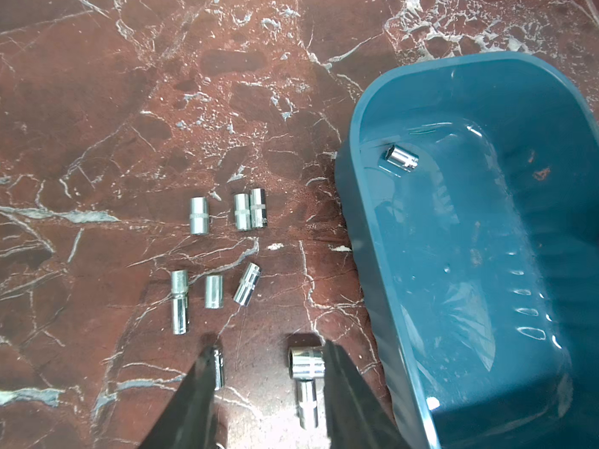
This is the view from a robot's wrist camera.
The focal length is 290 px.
The small chrome socket at (251,275) sits on which side of the fingers, left or right? Tell me briefly.

From what I can see, left.

remaining TCP advance to the small chrome socket at (251,275)? No need to be exact. Tell me briefly.

9 cm more.

